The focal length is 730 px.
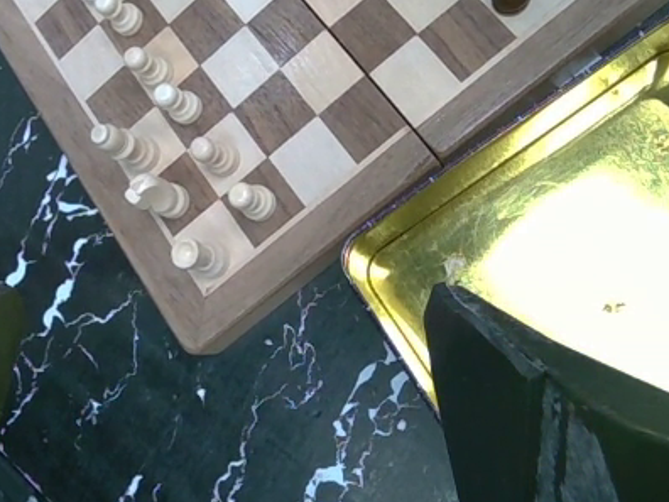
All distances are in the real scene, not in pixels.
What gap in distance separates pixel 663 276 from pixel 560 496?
24.4cm

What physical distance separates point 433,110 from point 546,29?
0.186 feet

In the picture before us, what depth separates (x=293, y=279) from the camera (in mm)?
333

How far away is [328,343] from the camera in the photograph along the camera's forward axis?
34.6cm

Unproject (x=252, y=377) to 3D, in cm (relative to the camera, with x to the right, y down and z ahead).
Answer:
(-4.0, 6.1, 35.4)

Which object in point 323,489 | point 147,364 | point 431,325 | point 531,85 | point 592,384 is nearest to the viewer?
point 592,384

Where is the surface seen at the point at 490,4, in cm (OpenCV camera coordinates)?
(6.7, -10.7, 32.0)

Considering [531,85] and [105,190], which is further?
[105,190]

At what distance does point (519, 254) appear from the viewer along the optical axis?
325 mm

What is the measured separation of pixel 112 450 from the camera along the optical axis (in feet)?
1.207

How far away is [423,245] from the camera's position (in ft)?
1.096

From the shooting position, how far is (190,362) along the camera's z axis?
363mm

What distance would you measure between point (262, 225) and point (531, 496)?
0.805 feet

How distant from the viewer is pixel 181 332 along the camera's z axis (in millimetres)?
339

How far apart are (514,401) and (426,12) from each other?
0.838 feet

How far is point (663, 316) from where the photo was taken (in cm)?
30.9

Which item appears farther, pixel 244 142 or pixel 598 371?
pixel 244 142

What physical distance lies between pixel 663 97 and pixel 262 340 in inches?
8.09

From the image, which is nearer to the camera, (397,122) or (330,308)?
(397,122)

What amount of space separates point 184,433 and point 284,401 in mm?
54

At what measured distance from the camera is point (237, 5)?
13.84 inches

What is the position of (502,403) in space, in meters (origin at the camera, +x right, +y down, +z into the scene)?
(0.024, 0.022, 0.110)

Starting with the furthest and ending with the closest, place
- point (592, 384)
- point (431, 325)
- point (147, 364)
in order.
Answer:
point (147, 364), point (431, 325), point (592, 384)
